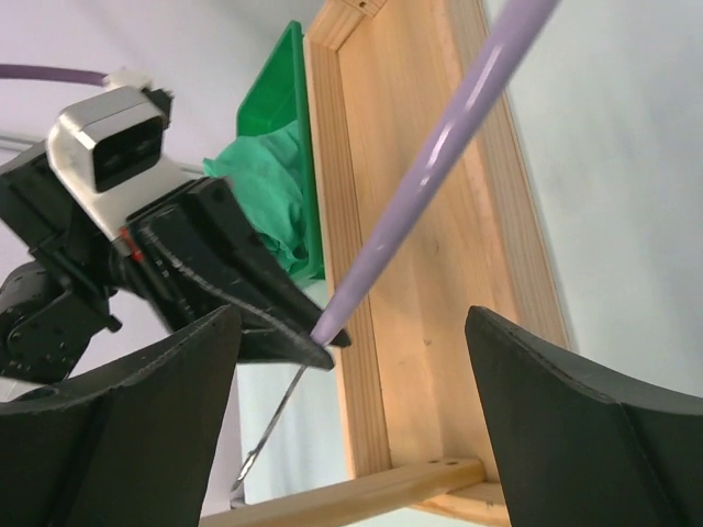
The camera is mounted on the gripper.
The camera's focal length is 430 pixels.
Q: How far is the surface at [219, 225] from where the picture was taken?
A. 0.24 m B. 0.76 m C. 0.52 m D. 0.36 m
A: A
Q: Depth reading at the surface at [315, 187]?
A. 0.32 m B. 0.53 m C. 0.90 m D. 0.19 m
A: B
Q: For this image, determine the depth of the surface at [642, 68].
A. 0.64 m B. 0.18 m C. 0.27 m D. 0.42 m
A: C
